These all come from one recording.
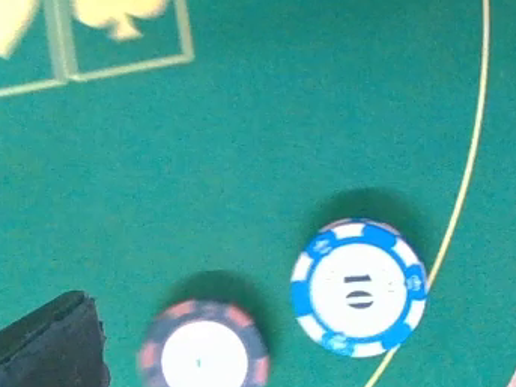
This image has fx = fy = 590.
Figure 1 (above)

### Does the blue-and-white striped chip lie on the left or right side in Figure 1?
Right

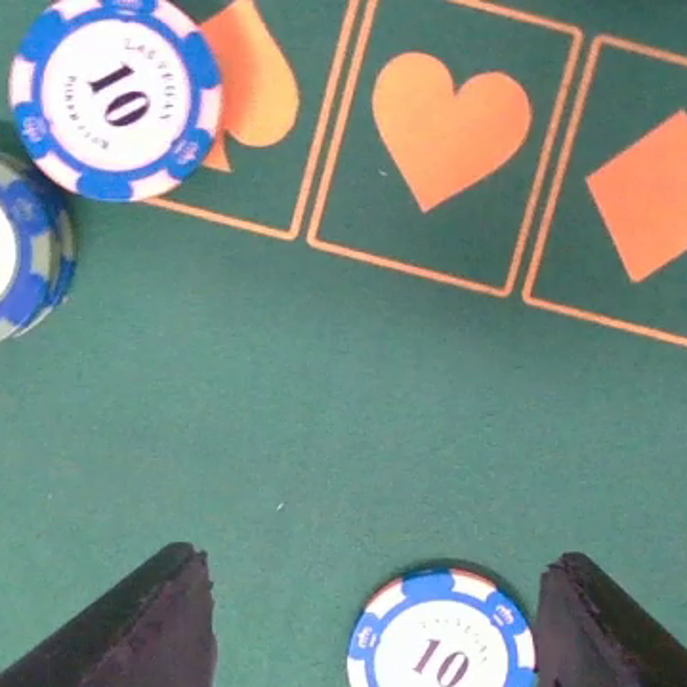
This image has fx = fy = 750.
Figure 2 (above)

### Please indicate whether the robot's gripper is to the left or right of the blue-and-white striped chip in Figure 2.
Right

